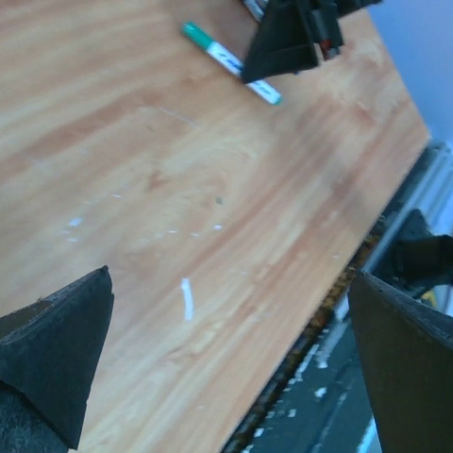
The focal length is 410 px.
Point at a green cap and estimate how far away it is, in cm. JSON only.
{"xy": [198, 37], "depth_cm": 38.6}
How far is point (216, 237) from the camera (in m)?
0.367
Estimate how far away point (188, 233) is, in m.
0.349
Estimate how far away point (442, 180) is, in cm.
68.7
